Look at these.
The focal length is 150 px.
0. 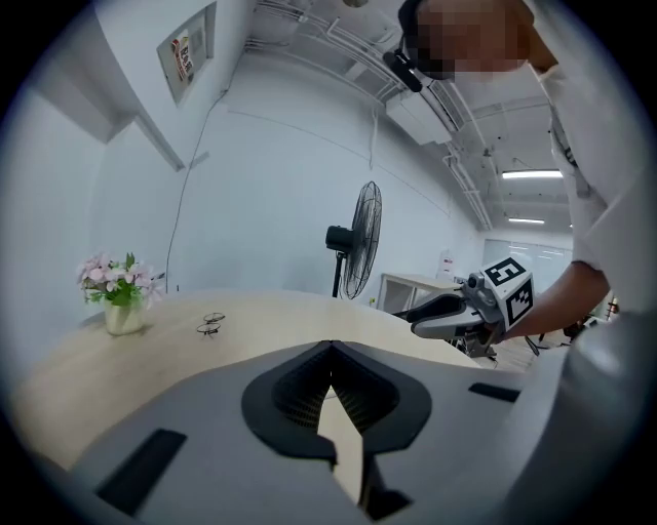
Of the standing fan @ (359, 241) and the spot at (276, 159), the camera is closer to the standing fan @ (359, 241).
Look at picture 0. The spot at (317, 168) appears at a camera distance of 1.43 meters.
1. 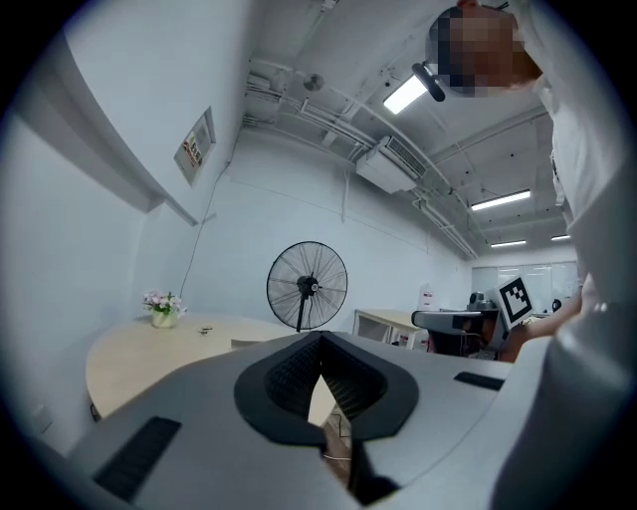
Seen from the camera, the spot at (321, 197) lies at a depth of 2.15 meters.
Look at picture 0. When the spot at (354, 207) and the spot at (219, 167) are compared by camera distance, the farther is the spot at (354, 207).
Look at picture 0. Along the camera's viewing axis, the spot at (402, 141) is 1.91 meters out.
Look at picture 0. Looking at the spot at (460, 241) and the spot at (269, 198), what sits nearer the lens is the spot at (269, 198).
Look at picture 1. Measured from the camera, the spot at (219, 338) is 0.61 meters away.
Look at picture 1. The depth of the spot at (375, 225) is 2.53 meters.
